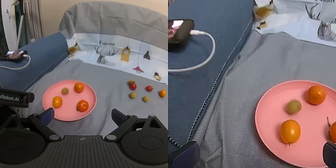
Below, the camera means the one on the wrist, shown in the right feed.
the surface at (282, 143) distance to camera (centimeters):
30.7
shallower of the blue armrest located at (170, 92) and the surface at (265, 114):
blue armrest located at (170, 92)
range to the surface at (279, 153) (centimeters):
28.7
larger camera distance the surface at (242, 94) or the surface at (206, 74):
surface at (242, 94)
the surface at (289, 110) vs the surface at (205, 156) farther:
surface at (289, 110)
